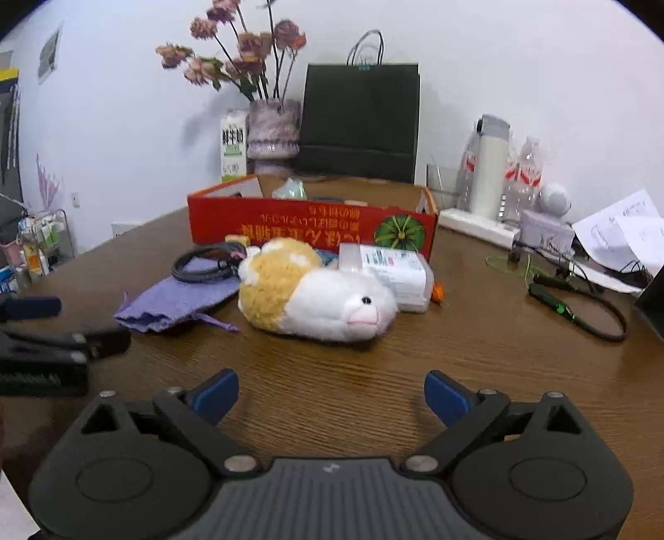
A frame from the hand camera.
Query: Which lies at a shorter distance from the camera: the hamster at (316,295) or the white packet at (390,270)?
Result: the hamster
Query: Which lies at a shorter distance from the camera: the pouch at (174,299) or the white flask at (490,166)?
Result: the pouch
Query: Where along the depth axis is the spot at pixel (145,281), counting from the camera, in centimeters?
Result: 30.7 cm
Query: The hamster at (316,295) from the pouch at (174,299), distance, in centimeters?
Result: 14.8 cm
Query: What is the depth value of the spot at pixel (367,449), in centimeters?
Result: 15.2 cm
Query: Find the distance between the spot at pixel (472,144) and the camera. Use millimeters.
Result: 581 mm
